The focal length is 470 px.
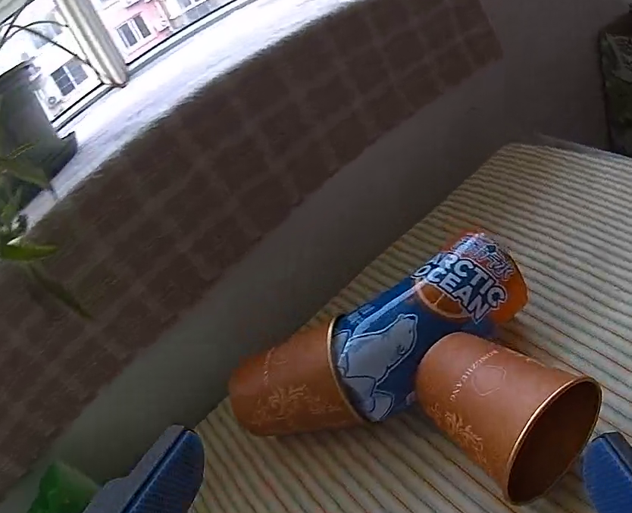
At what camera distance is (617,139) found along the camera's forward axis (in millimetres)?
670

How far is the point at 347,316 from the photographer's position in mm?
268

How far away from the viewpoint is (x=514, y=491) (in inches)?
7.36

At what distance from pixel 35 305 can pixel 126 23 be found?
879 millimetres

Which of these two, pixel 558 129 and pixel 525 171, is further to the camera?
pixel 558 129

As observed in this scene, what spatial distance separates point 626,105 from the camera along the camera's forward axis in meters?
0.615

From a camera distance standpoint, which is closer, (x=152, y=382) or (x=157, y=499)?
(x=157, y=499)

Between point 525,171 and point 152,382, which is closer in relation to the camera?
point 152,382

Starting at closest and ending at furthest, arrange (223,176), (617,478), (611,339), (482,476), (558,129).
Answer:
(617,478) < (482,476) < (611,339) < (223,176) < (558,129)

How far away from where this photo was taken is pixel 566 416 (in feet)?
0.673

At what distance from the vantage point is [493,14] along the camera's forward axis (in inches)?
17.40

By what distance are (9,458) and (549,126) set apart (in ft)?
2.335

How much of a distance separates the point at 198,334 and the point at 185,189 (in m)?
0.117

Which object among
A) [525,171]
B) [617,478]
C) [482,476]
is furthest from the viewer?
[525,171]

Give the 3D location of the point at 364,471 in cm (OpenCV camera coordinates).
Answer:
(2.6, 12.8, 25.6)

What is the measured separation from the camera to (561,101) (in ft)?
1.852

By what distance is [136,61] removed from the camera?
0.947 meters

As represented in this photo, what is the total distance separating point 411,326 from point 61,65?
100.9cm

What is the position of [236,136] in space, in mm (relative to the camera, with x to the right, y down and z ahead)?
(-61, -90, 343)

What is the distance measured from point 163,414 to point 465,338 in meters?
0.263

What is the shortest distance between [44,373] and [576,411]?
13.97 inches

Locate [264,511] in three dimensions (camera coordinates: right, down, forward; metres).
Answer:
(-0.037, 0.159, 0.263)

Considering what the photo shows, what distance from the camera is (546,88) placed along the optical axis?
53.5cm
